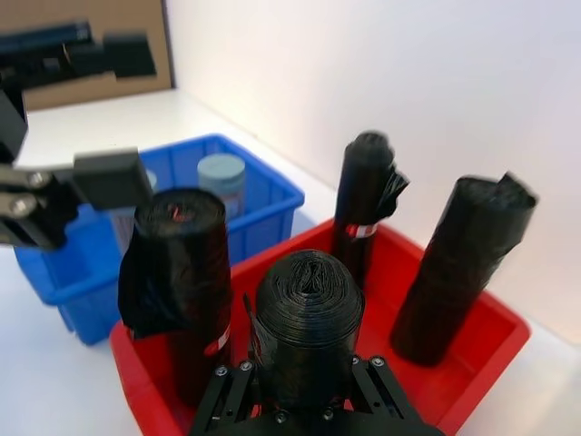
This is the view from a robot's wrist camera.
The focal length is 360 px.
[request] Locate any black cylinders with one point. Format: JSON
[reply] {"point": [368, 200]}
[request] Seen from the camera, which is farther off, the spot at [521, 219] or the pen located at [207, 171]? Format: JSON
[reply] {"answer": null}
